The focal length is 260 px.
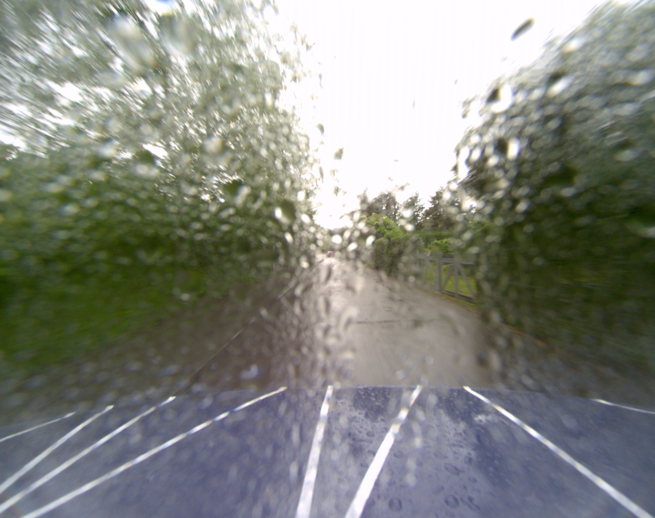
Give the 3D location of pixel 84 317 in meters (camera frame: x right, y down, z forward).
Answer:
(-3.86, 0.92, 4.29)

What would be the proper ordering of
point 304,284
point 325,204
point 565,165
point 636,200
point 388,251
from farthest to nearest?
point 325,204 > point 388,251 > point 304,284 > point 565,165 > point 636,200

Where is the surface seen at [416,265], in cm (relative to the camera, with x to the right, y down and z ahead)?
(370, 27, 1091)

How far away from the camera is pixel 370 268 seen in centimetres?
1952

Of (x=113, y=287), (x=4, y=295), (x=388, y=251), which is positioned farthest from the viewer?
(x=388, y=251)

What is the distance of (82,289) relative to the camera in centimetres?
464

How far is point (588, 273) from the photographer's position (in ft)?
11.0

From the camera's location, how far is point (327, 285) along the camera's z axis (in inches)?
443

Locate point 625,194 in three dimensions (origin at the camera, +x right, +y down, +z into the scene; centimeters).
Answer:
(335, -72, 290)

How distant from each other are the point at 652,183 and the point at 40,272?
7.98 metres

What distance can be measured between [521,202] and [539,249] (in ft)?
3.73

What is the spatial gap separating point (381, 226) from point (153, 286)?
2419cm

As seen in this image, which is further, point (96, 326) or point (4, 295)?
point (96, 326)

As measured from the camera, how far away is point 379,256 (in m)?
18.7

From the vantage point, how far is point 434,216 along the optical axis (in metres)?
39.2

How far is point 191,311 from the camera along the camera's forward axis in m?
6.66

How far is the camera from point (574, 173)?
2.82 metres

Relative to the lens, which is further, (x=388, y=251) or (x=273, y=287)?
(x=388, y=251)

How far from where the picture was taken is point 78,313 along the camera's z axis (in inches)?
168

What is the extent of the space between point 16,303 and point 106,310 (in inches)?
45.2

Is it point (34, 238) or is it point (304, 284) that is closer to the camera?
point (34, 238)

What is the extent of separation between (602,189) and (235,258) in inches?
446

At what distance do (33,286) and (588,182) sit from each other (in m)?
7.41
